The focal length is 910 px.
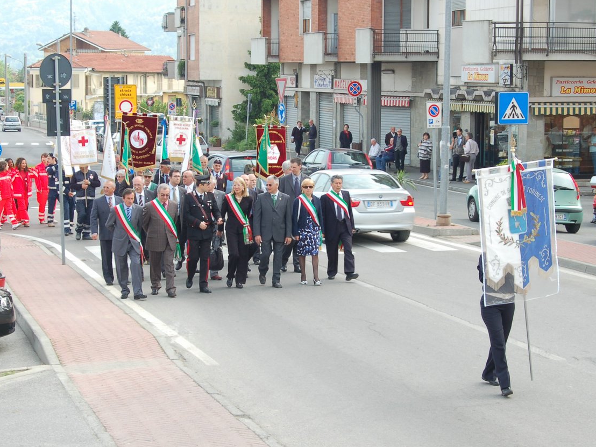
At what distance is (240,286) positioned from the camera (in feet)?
50.0

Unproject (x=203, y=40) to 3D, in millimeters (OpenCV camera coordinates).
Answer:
(-6343, -12255, 60631)

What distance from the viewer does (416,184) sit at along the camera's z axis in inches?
1336

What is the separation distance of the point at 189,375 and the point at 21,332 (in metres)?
4.10

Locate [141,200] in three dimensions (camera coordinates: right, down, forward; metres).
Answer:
(-2.77, -0.41, 16.11)

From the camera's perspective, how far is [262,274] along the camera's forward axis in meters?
15.4

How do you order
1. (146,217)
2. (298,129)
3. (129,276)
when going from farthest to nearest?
(298,129) > (129,276) > (146,217)

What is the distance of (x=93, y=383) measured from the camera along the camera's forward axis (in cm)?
930

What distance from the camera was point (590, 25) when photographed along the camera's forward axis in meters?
31.2

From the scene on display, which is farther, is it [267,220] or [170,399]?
[267,220]

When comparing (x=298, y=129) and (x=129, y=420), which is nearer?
(x=129, y=420)

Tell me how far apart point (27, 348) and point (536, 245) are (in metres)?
6.51

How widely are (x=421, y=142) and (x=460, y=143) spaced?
6.23ft

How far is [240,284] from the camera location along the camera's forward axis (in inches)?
601

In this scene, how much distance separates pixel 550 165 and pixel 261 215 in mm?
6374

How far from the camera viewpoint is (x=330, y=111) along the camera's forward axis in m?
48.0

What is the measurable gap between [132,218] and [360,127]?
29866 millimetres

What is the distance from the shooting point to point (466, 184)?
107 ft

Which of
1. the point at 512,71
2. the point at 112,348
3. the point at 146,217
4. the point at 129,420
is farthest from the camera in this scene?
the point at 512,71

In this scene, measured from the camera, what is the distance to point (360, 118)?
141 ft

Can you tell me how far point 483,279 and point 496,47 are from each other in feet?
77.9

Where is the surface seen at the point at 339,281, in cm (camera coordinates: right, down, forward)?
(71, 99, 1568)

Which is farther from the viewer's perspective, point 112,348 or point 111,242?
point 111,242
